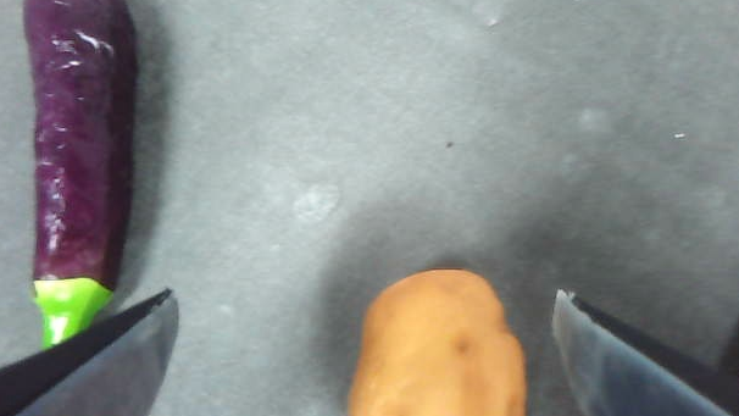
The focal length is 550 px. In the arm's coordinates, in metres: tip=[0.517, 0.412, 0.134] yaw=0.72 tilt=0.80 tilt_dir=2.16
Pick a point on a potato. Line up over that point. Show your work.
Potato: pixel (437, 377)
Where the gripper would land: (338, 364)
Error right in the image ≈ 0.030 m
Error up in the image ≈ -0.010 m
Image right, in the arm's axes = (cos(yaw), sin(yaw)) = (cos(0.72), sin(0.72)) = (0.752, 0.659)
Image up, in the arm's axes = (-sin(yaw), cos(yaw)) = (-0.659, 0.752)
Move = error right · image right + error up · image up = 0.030 · (0.752, 0.659) + (-0.010) · (-0.659, 0.752) = (0.029, 0.012) m
Target = tip + move = (0.517, 0.412) + (0.029, 0.012) = (0.546, 0.424) m
Length of the move = √(0.029² + 0.012²) = 0.031 m
Lined up before the move (within 0.02 m)? 0.031 ≥ 0.02, so no
